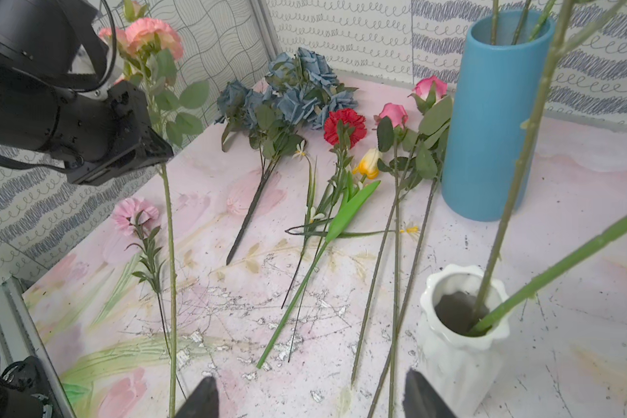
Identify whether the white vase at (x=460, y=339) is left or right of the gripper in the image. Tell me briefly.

To line up with the white vase at (x=460, y=339), the gripper must shift right.

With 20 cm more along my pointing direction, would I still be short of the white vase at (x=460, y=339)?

No.

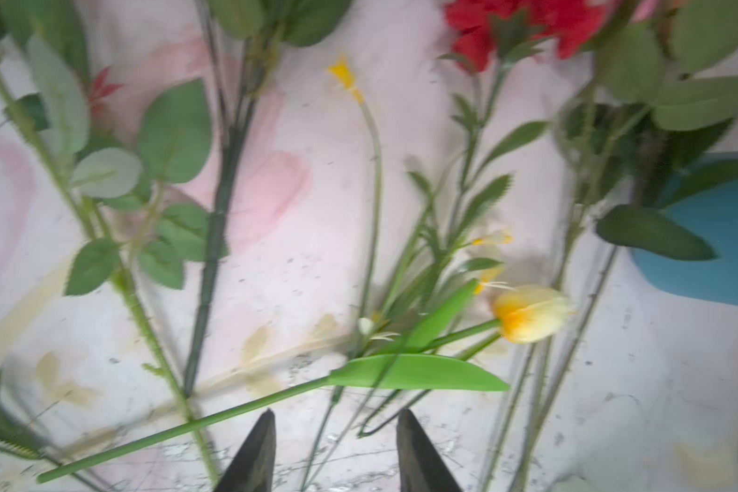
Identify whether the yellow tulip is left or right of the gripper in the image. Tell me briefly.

To line up with the yellow tulip, the gripper must shift right.

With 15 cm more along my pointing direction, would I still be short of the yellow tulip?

No.

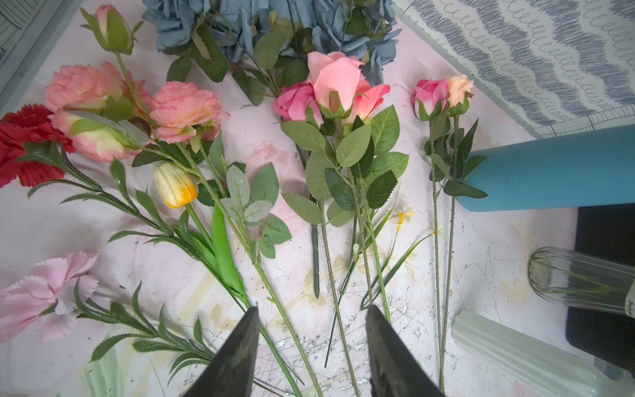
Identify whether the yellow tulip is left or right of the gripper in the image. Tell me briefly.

To line up with the yellow tulip, the gripper must shift left.

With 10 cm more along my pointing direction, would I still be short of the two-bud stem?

Yes.

